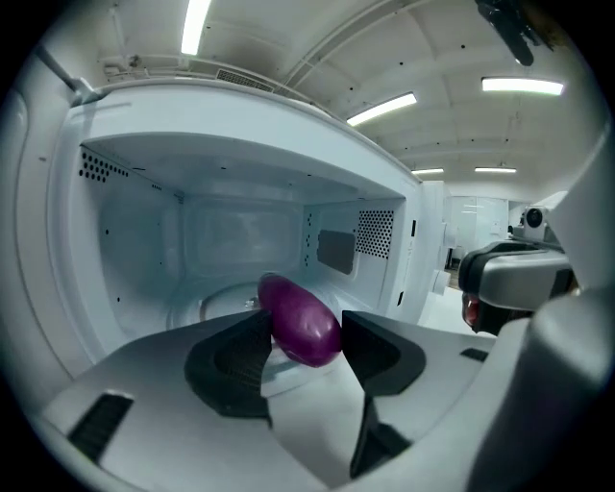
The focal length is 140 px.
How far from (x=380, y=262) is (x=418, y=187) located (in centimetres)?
12.0

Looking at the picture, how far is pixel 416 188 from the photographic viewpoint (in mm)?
164

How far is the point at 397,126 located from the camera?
9.014 ft

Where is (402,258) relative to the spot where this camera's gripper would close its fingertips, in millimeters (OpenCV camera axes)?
(116, -32, 62)

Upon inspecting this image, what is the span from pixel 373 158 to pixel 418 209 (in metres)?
0.11

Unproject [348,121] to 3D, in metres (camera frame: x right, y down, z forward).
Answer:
(0.699, -2.110, 2.040)

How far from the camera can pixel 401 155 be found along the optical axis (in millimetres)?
3906

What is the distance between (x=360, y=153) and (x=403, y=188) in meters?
0.08

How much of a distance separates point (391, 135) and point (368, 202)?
473.6 centimetres

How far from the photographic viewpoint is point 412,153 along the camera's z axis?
360.6 cm

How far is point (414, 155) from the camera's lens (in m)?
3.58

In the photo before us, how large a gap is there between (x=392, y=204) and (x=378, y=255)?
74 millimetres

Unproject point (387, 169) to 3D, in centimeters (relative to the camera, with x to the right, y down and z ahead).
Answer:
(8.2, -7.6, 13.0)

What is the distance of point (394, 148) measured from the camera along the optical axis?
3785mm

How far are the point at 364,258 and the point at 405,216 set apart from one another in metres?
0.09

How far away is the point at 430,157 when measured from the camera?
141.05 inches

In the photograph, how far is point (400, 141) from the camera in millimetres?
3362

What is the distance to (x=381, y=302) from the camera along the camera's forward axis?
190 millimetres

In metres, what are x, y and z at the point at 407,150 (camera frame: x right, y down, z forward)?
(3.236, -3.004, 3.686)
